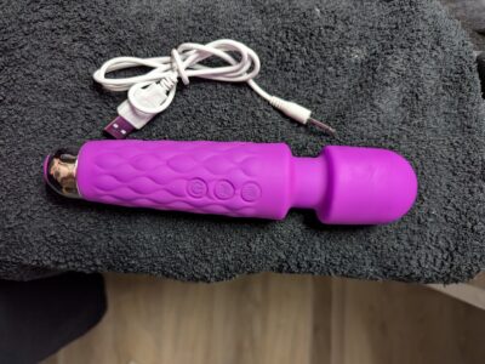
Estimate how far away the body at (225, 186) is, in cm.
18.3
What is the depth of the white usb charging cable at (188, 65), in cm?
20.5
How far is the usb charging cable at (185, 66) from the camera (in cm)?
20.5
